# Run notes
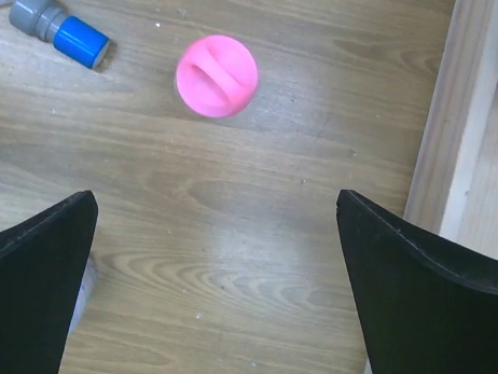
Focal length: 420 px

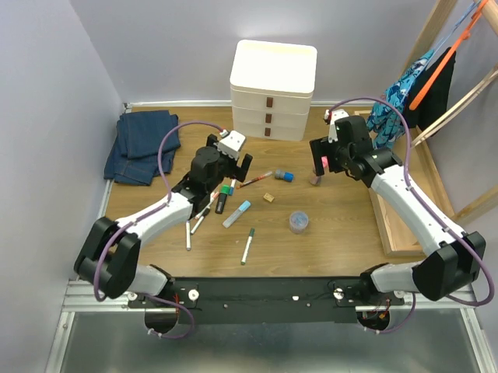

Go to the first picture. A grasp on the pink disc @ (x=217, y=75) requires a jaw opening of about 0.04 m.
